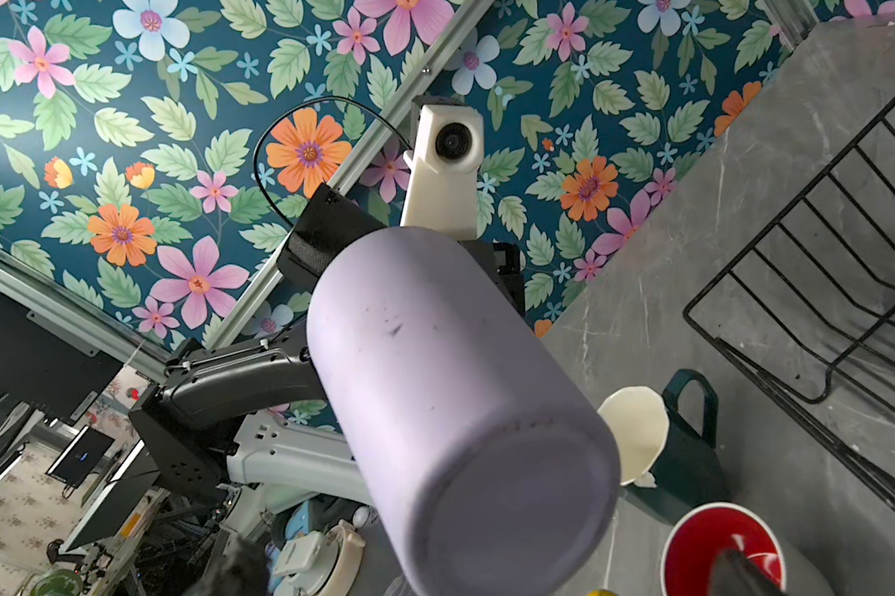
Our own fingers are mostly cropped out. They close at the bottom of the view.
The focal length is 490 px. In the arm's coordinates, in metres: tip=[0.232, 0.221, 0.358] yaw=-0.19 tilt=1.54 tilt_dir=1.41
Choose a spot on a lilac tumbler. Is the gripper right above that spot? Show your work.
Lilac tumbler: pixel (483, 448)
Where the gripper would land: below the picture
Offset right in the picture ≈ 0.007 m
Offset up in the picture ≈ 0.024 m
Picture right, in the arm's axes = (cos(yaw), sin(yaw)) = (cos(-0.19), sin(-0.19)) = (0.982, -0.189)
Picture up, in the arm's axes = (-sin(yaw), cos(yaw)) = (0.189, 0.982)
Move = offset right · picture right + offset up · picture up = 0.007 · (0.982, -0.189) + 0.024 · (0.189, 0.982) = (0.011, 0.022) m
Goal = tip + move = (0.232, 0.221) + (0.011, 0.022) = (0.243, 0.243) m
Length of the move = √(0.011² + 0.022²) = 0.025 m
Lined up (within 0.02 m)? 0.025 ≥ 0.02, so no
